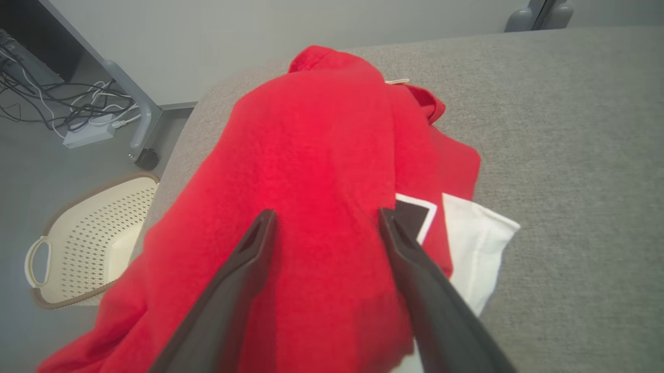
I'm trying to figure out how much farther back the basket at pixel (88, 239) is than the garment at pixel (322, 171). Any idea in millimeters? Reply in plain English. -> by 499 millimeters
What is the depth value of the wheeled grey stand leg at pixel (144, 122) in millimeters? Reply in plain English. -> About 746 millimeters.
What distance is the surface at (229, 339) from the camera at in millimeters? Reply in plain English. -> Around 62 millimeters.
Which one is closer to the lens, the surface at (217, 108) or the surface at (532, 216), in this image? Reply in plain English. -> That would be the surface at (532, 216).
